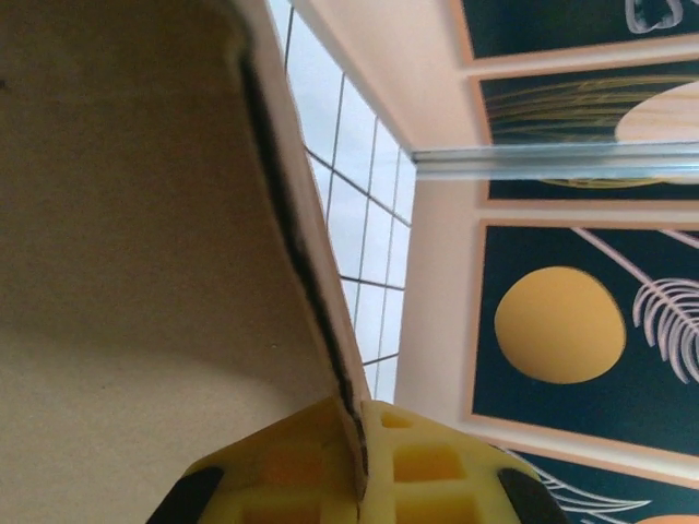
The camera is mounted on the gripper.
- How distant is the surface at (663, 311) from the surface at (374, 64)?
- 0.528 m
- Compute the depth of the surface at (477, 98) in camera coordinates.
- 0.532 m
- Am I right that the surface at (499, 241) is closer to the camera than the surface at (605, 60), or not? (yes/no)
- no
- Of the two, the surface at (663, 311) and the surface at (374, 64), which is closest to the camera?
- the surface at (374, 64)
